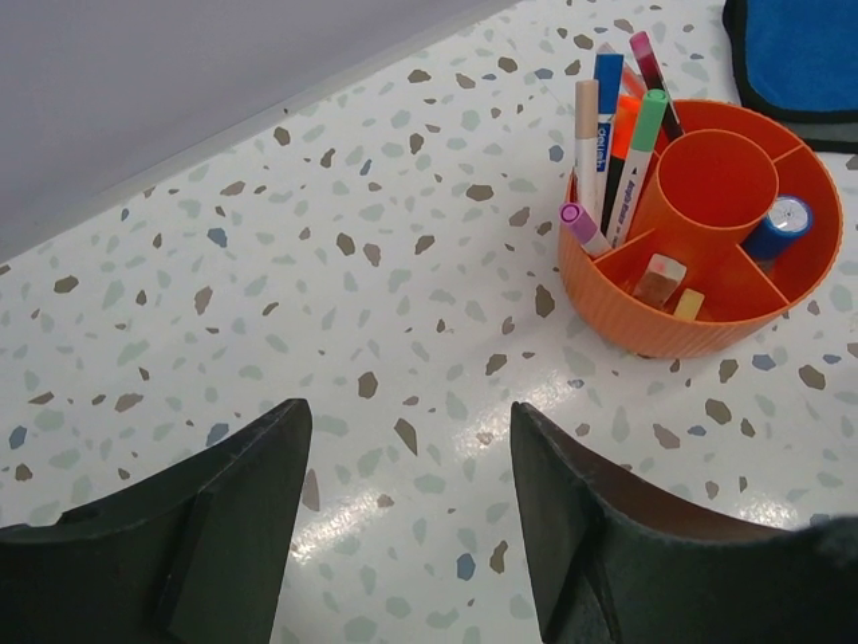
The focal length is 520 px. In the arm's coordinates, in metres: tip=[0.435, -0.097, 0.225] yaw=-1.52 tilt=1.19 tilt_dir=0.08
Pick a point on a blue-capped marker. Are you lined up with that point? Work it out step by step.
Blue-capped marker: pixel (609, 63)
Going straight down, the gripper lands at: (446, 471)
Offset right in the picture ≈ 0.098 m
Offset up in the picture ≈ 0.204 m
Picture right, in the arm's axes = (cos(yaw), sin(yaw)) = (cos(-1.52), sin(-1.52)) = (0.051, -0.999)
Picture up, in the arm's axes = (-sin(yaw), cos(yaw)) = (0.999, 0.051)
Move = offset right × picture right + offset up × picture up = 0.098 × (0.051, -0.999) + 0.204 × (0.999, 0.051) = (0.209, -0.087) m
New position = tip + move = (0.435, -0.097) + (0.209, -0.087) = (0.644, -0.184) m
Length of the move = √(0.209² + (-0.087)²) = 0.226 m
Lined up (within 0.02 m)? 0.226 ≥ 0.02, so no
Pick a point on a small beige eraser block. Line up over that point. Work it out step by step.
Small beige eraser block: pixel (662, 275)
Going straight down, the gripper lands at: (446, 471)
Offset right in the picture ≈ 0.130 m
Offset up in the picture ≈ 0.102 m
Picture right, in the arm's axes = (cos(yaw), sin(yaw)) = (cos(-1.52), sin(-1.52)) = (0.051, -0.999)
Picture up, in the arm's axes = (-sin(yaw), cos(yaw)) = (0.999, 0.051)
Move = offset right × picture right + offset up × picture up = 0.130 × (0.051, -0.999) + 0.102 × (0.999, 0.051) = (0.109, -0.125) m
New position = tip + move = (0.435, -0.097) + (0.109, -0.125) = (0.544, -0.222) m
Length of the move = √(0.109² + (-0.125)²) = 0.166 m
Lined up before the move (within 0.02 m)? 0.166 ≥ 0.02, so no
